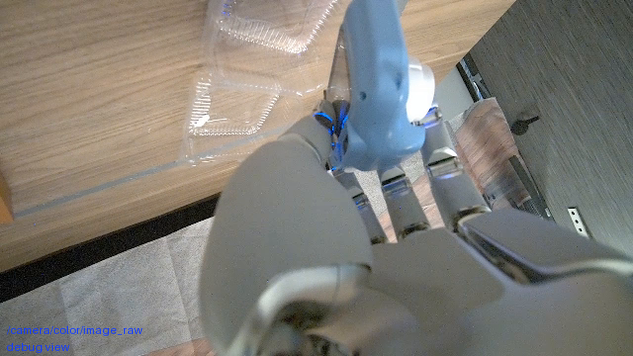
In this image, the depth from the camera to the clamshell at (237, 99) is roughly 28.5 centimeters.
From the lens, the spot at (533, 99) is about 126.6 centimeters away.
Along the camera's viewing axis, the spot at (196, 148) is 30.8 centimeters out.
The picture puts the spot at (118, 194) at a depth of 39.8 centimeters.
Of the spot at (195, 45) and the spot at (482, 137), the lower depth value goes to the spot at (195, 45).
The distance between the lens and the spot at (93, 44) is 17.1 centimeters.
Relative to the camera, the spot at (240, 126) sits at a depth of 33.5 centimeters.
